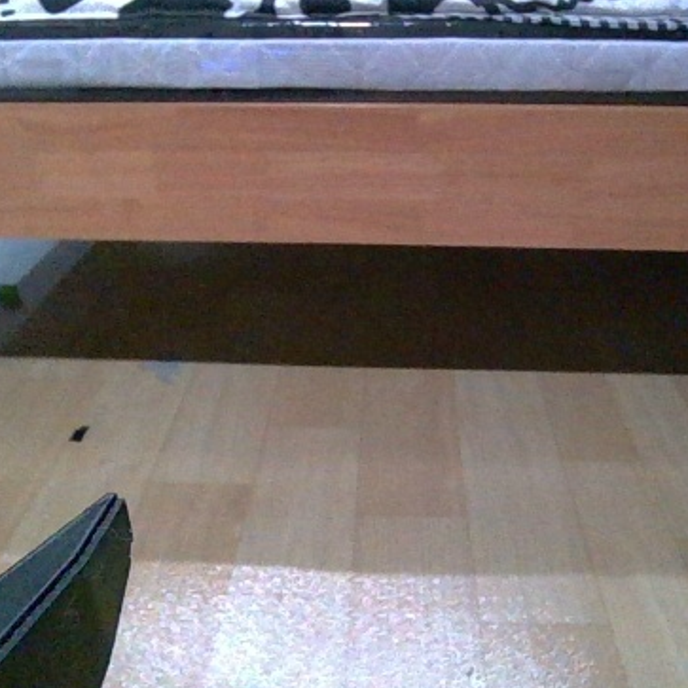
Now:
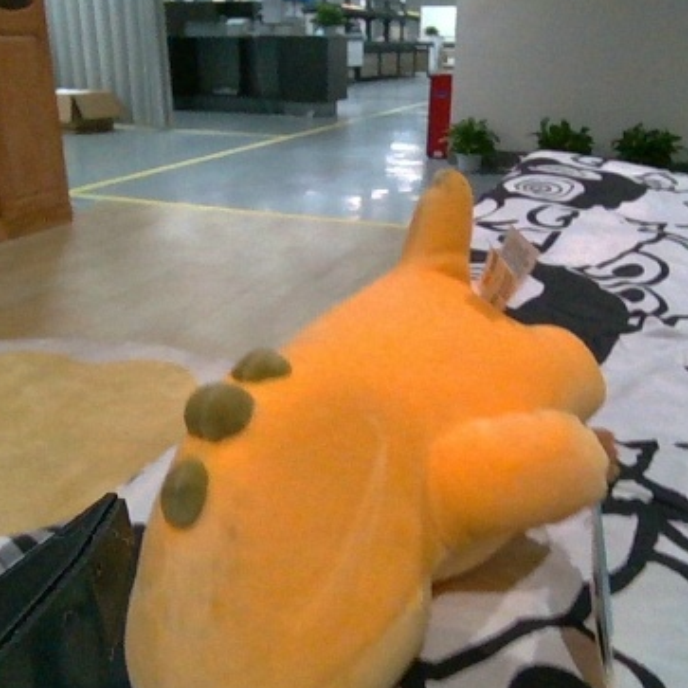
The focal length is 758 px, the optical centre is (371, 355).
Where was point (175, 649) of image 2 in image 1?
out of view
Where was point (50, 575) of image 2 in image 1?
on the gripper
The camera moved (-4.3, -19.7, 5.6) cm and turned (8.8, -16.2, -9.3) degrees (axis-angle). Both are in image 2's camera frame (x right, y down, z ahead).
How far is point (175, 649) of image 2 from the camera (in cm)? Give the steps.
In image 1: out of view, so can't triangulate
Depth by eye ≈ 22.1 cm
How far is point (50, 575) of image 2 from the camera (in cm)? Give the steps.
In image 1: it moves with the camera, so can't triangulate
Depth by eye ≈ 8.4 cm
